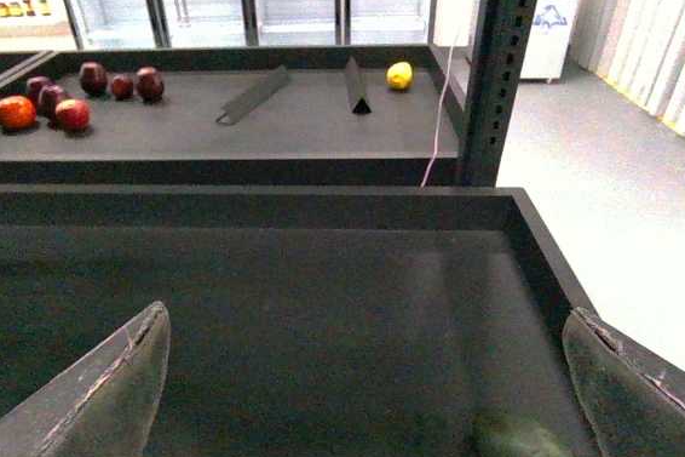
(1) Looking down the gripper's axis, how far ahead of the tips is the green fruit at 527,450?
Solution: Approximately 0.197 m.
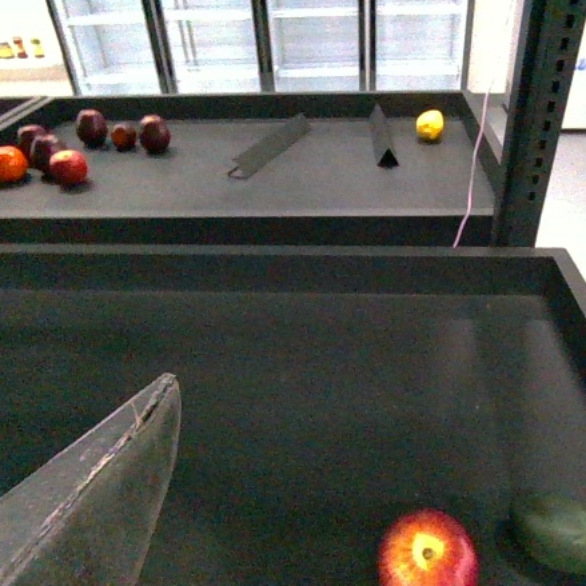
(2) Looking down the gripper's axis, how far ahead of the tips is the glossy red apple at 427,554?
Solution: Approximately 0.172 m.
